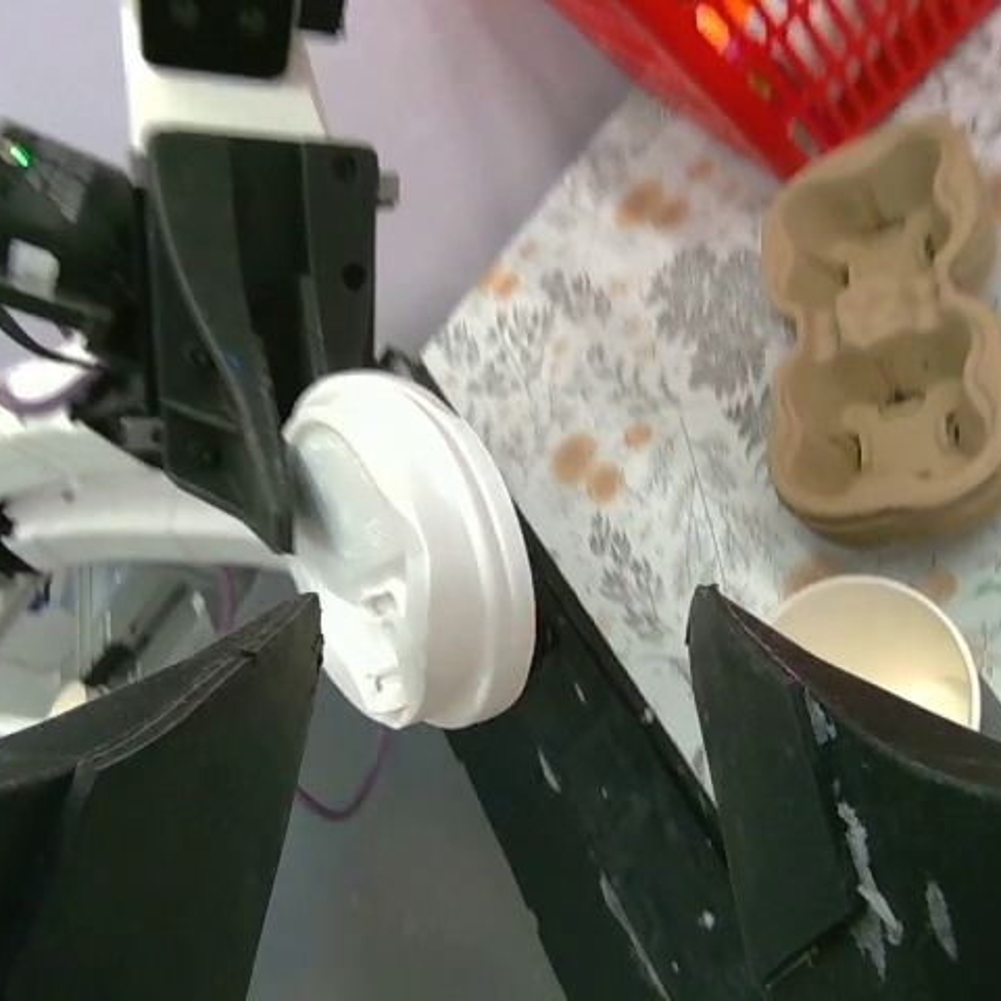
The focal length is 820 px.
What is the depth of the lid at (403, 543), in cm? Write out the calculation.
Actual span ≈ 8.3 cm
Endpoints: (347, 375), (464, 725)
Span in pixels = sqrt((464 - 347)^2 + (725 - 375)^2) = 369 px
Distance = focal length * actual span / span in pixels = 820 * 8.3 / 369 = 18.4 cm
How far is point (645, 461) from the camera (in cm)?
54.1
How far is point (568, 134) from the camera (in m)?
0.752
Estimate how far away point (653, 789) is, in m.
0.451
